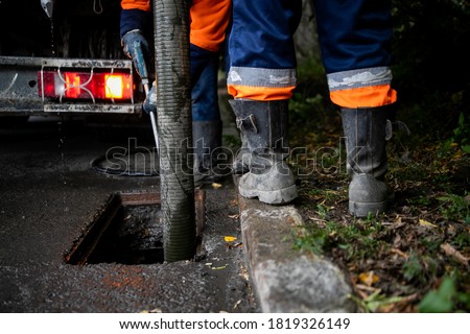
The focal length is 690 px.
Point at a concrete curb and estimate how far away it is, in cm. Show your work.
Pixel: (288, 264)
Edge pixels: (238, 195), (327, 311)
Apparent span = sqrt((327 - 238)^2 + (311 - 195)^2) = 146 px
True span ≈ 39.1 cm
Depth = focal length * true span / apparent span = 690 * 39.1 / 146 = 184.8 cm
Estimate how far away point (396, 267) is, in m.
1.854
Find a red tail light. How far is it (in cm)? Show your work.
Pixel: (85, 85)
Edge pixels: (39, 84), (132, 87)
Apparent span = sqrt((132 - 39)^2 + (87 - 84)^2) = 93 px
True span ≈ 36.0 cm
Depth = focal length * true span / apparent span = 690 * 36.0 / 93 = 267.1 cm
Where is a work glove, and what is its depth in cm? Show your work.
Pixel: (137, 51)
Edge pixels: (131, 30), (146, 78)
Apparent span = sqrt((146 - 131)^2 + (78 - 30)^2) = 50 px
True span ≈ 18.6 cm
Depth = focal length * true span / apparent span = 690 * 18.6 / 50 = 256.7 cm
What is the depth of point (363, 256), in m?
1.892
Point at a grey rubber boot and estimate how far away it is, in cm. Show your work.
Pixel: (368, 159)
Edge pixels: (367, 109), (368, 215)
Apparent span = sqrt((368 - 367)^2 + (215 - 109)^2) = 106 px
True span ≈ 33.9 cm
Depth = focal length * true span / apparent span = 690 * 33.9 / 106 = 220.7 cm
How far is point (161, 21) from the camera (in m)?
2.101
